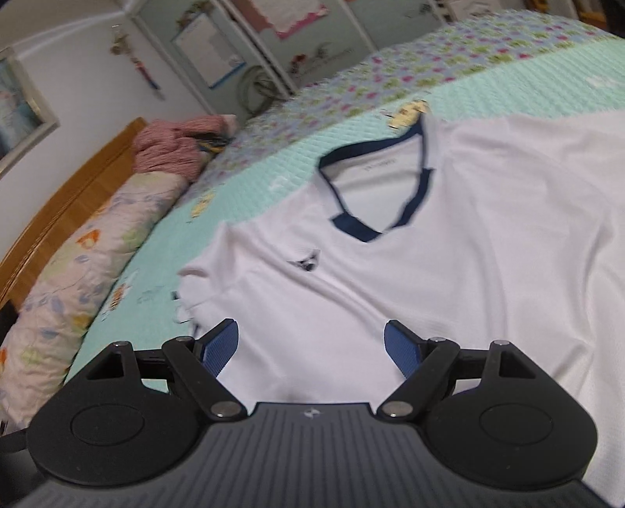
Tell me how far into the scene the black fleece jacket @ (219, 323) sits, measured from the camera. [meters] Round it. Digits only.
not in view
Point (285, 242) is how far from the camera? [meters] Round it. Digits only.
0.32
Locate the navy V-neck collar and estimate the distance from the camera (meters).
(414, 188), 0.26 meters
